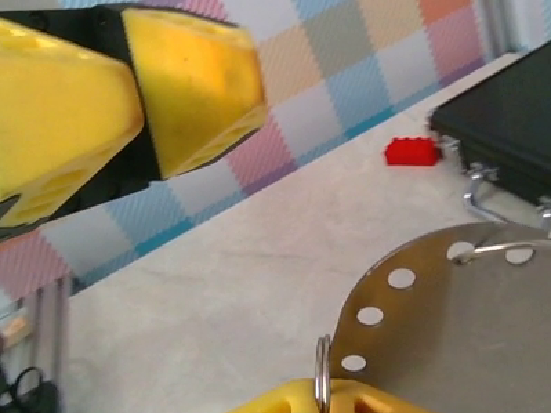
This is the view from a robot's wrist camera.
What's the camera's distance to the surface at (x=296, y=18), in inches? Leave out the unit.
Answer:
28.6
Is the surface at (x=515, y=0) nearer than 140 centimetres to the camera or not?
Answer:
yes
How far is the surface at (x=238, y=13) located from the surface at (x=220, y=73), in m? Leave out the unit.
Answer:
0.582
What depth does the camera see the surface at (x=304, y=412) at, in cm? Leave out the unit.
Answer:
7.8
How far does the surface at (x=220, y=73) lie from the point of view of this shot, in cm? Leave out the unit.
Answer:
15.8
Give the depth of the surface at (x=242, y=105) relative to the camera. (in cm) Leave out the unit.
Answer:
15.7
